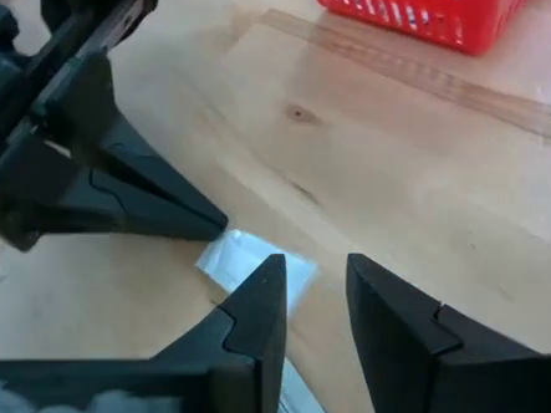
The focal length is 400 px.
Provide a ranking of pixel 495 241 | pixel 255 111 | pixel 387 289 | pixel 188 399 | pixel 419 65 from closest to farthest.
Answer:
pixel 188 399 → pixel 387 289 → pixel 495 241 → pixel 419 65 → pixel 255 111

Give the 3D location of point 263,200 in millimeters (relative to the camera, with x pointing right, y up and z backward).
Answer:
(-5, 2, -169)

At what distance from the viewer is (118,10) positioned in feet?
0.57

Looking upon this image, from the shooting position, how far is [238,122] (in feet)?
0.64

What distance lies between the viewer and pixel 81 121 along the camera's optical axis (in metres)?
0.14

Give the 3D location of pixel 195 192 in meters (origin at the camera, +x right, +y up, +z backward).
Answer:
(-0.031, 0.006, -0.160)

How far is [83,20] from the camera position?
16.1 cm

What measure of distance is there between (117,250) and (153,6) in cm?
11.6

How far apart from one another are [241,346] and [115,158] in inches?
4.35

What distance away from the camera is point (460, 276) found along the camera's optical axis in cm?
12.8

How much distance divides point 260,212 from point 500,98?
0.10 m

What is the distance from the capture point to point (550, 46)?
15.4cm

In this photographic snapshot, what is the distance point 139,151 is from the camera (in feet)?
0.50

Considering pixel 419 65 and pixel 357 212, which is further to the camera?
pixel 419 65

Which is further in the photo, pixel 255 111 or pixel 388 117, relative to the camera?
pixel 255 111

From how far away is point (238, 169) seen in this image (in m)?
0.18

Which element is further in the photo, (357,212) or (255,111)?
(255,111)

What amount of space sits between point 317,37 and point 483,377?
185 millimetres

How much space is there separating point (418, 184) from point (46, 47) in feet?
0.48

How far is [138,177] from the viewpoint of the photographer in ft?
0.50

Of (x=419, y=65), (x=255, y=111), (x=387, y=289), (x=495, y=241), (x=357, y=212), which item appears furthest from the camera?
(x=255, y=111)

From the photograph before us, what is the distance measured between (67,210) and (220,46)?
0.426 feet

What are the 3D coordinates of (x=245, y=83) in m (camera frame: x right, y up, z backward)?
(-0.015, 0.062, -0.206)
